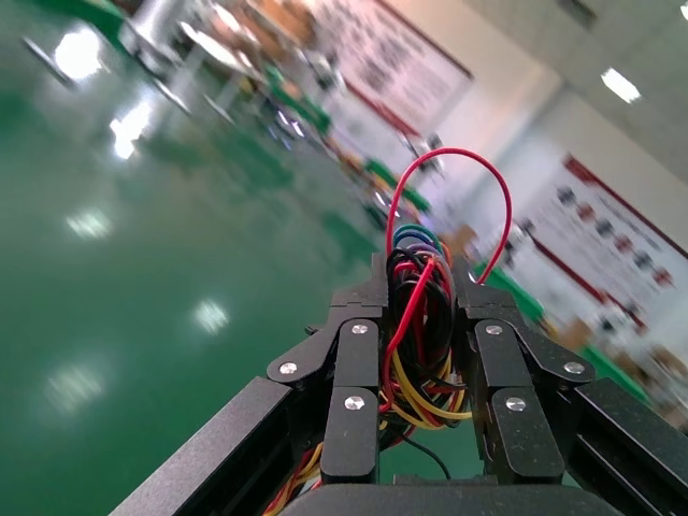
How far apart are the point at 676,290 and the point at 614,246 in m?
0.823

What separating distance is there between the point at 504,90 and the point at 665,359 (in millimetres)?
3580

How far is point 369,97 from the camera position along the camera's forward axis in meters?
5.570

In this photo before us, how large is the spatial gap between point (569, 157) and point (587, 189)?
431mm

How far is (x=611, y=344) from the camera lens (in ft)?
16.440

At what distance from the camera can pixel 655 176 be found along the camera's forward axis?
5017 mm

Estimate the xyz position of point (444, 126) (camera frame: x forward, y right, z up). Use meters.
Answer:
(5.544, 1.213, 1.578)

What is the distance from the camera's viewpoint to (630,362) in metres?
4.939

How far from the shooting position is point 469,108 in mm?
5493

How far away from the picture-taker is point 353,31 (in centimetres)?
556.1

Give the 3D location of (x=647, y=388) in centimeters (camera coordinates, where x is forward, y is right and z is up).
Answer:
(488.9, 338.8, -146.0)

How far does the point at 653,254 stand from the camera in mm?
4941

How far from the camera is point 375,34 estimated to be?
551.9 cm

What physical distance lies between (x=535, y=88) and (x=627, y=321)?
2900 mm

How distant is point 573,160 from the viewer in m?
5.212

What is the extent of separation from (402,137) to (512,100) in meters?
1.387

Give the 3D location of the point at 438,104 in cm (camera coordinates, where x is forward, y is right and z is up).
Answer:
(540.8, 110.7, 178.9)
